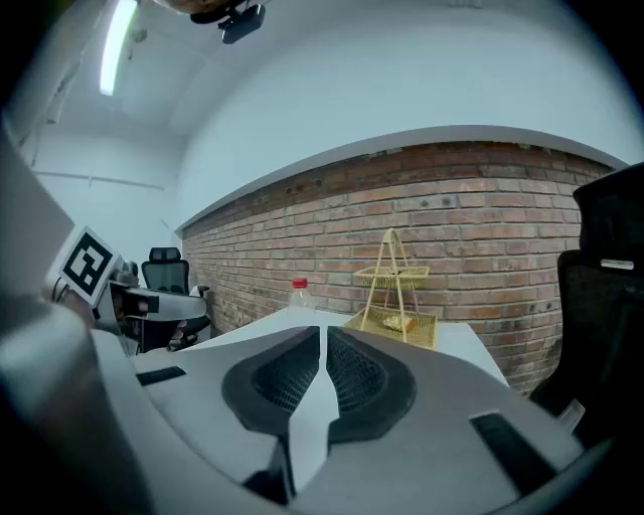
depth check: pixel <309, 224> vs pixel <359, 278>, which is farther pixel <309, 224>
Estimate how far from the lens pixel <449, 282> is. 45.2 centimetres
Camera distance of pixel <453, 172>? 42.7 centimetres
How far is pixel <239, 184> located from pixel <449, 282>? 113.7 centimetres
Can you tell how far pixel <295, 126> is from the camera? 60.1 centimetres
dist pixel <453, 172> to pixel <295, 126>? 71.1 centimetres
